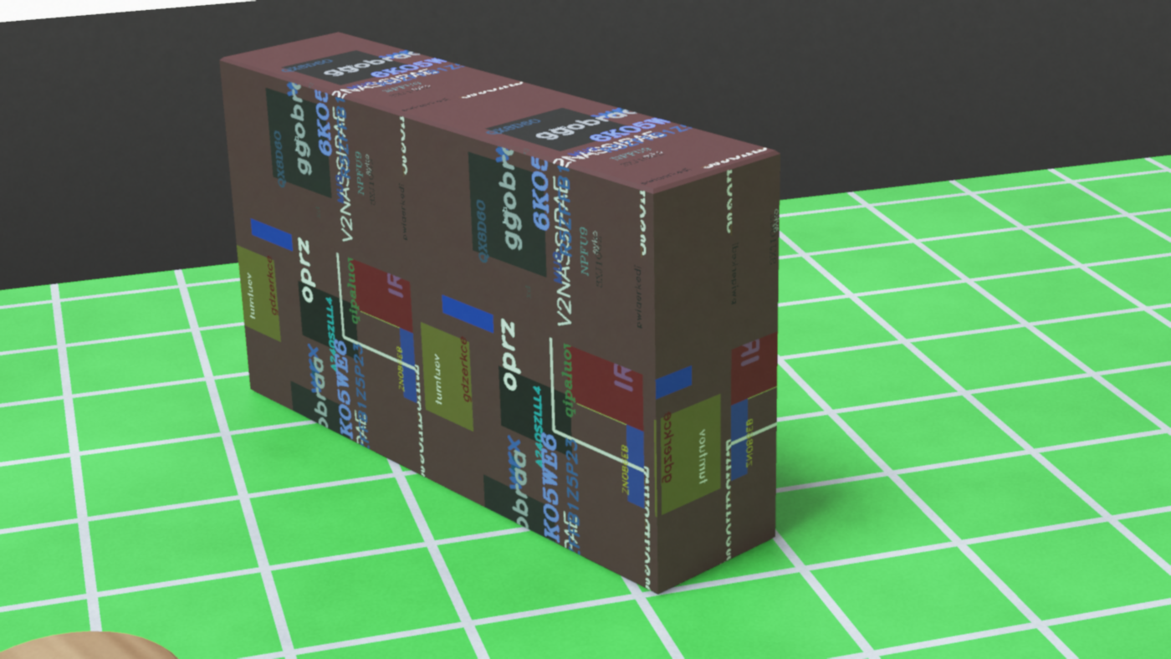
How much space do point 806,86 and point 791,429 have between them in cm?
345.5

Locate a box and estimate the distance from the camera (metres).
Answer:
[514,295], 0.469 metres

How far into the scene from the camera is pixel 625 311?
44.1 cm

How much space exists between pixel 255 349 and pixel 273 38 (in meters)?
3.945

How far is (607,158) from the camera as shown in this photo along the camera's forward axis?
0.445 metres

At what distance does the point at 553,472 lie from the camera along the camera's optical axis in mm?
477

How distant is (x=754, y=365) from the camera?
46.2 centimetres

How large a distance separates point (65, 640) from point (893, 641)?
184mm

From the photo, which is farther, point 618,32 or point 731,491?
point 618,32

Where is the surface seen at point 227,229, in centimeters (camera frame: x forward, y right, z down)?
(322.5, -57.0, -15.9)

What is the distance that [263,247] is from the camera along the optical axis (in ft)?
1.796

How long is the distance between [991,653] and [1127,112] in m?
3.443

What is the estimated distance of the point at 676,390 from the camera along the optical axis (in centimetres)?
44.5

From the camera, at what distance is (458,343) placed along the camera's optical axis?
1.612 ft

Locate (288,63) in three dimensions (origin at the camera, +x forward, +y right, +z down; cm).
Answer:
(52.9, -7.8, -6.9)

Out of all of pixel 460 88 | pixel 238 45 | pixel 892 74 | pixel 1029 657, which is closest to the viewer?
pixel 1029 657

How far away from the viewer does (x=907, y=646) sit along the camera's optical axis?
43.7cm

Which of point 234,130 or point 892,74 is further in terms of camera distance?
point 892,74
